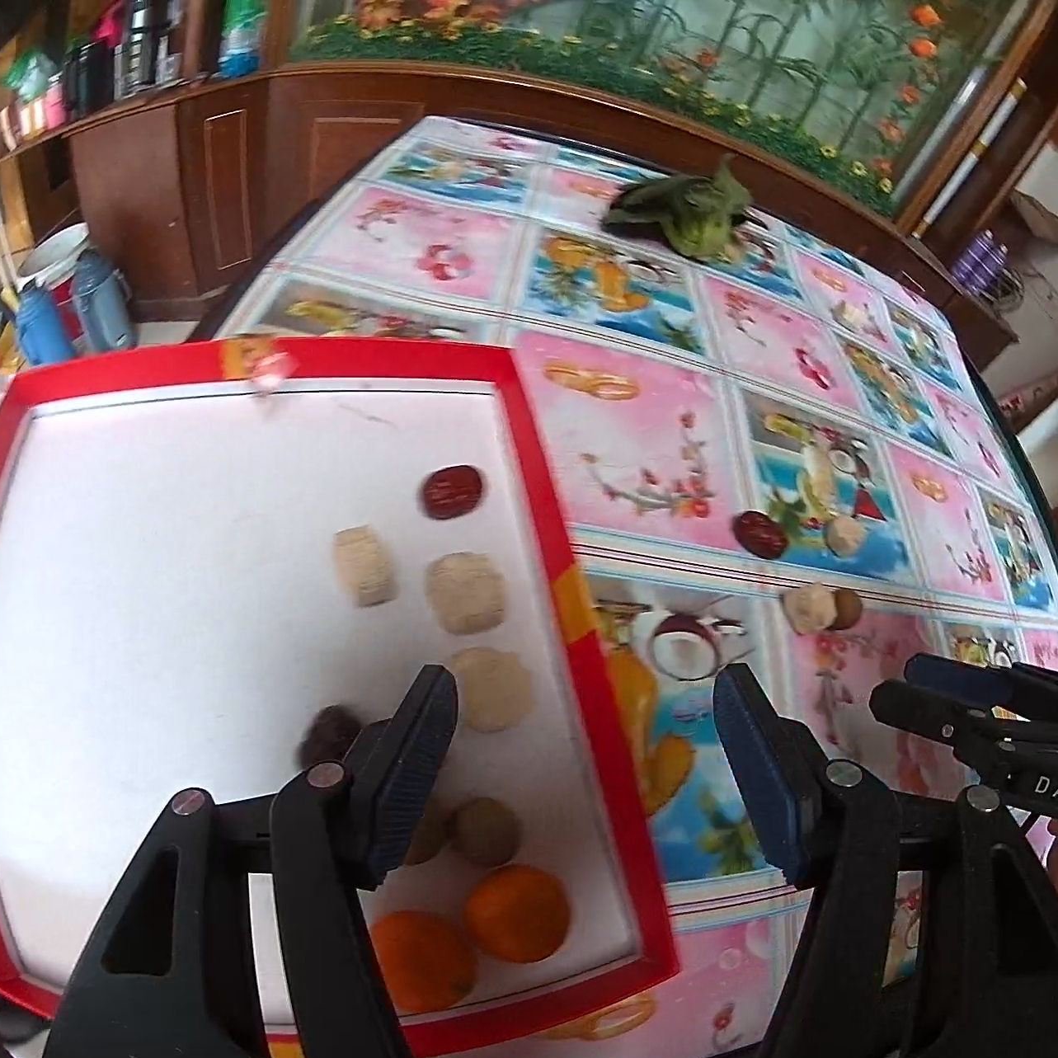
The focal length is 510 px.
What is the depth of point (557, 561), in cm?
18.8
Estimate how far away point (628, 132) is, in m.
0.93
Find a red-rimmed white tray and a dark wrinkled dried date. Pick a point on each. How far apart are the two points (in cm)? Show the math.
Red-rimmed white tray: pixel (153, 627), depth ≈ 13.0 cm
Dark wrinkled dried date: pixel (451, 493), depth ≈ 18.7 cm
Gap in the image plane ≈ 11.3 cm
Depth gap = 18.7 - 13.0 = 5.7 cm
Straight-line distance = sqrt(gap in the image plane^2 + depth gap^2) = sqrt(11.3^2 + 5.7^2) = 12.7 cm
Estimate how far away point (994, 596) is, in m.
0.31
